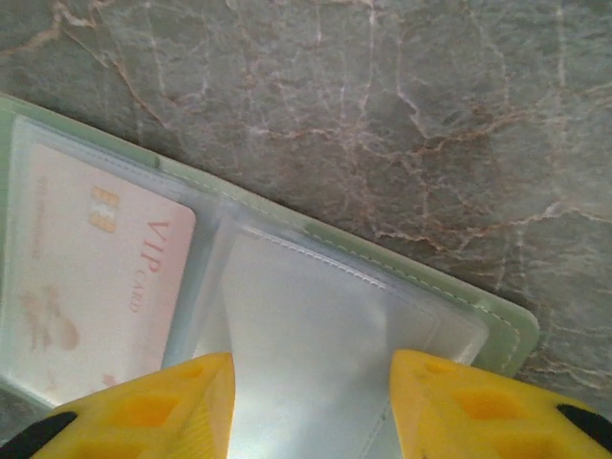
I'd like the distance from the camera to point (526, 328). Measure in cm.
8.6 centimeters.
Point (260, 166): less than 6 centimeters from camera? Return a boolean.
False
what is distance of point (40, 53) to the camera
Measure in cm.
10.8 centimeters.
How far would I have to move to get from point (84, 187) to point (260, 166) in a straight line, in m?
0.050 meters.
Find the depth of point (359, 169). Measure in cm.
8.9 centimeters.
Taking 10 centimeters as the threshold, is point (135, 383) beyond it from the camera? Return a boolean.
False
